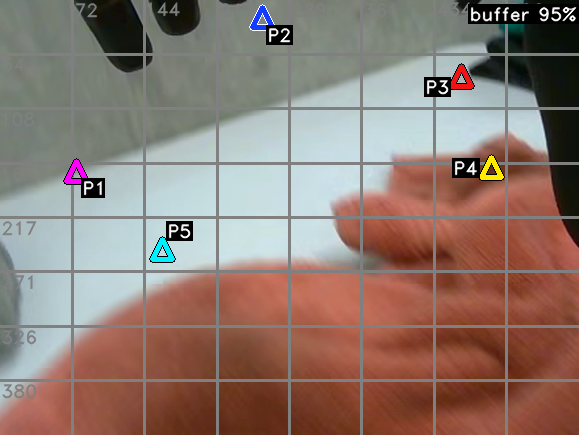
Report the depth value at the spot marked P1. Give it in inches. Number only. 28.9
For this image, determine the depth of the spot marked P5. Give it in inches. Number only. 18.1
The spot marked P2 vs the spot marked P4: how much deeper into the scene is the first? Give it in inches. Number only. 13.7
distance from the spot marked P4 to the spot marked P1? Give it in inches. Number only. 21.9
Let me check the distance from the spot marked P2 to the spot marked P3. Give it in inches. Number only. 12.6
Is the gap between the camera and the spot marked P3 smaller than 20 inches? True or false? false
